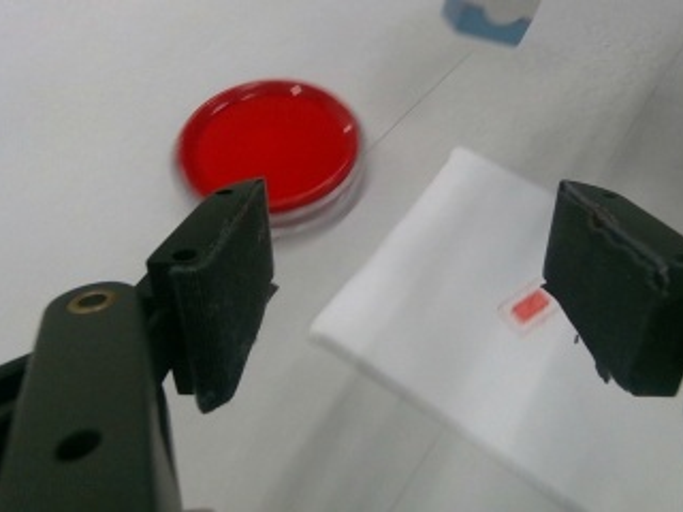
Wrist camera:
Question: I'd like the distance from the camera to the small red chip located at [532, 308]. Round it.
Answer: 7 inches

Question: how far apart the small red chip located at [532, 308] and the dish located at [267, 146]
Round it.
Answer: 5 inches

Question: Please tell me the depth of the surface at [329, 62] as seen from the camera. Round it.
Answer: 10 inches

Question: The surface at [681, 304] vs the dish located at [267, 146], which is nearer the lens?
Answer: the surface at [681, 304]

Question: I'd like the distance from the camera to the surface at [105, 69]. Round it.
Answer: 10 inches

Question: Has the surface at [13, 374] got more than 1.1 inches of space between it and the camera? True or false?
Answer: true

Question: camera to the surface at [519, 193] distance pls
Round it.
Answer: 8 inches

